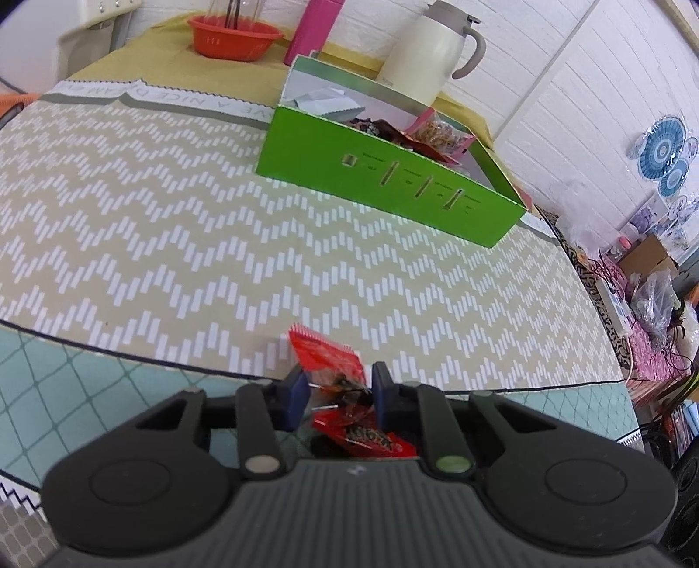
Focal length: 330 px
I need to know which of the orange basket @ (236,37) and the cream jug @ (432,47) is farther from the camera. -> Farther: the cream jug
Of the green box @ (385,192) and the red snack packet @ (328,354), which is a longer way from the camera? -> I think the green box.
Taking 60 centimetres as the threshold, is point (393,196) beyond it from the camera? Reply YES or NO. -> NO
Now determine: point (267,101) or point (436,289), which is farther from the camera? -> point (267,101)
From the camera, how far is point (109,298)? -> Somewhere near 14.6 centimetres.
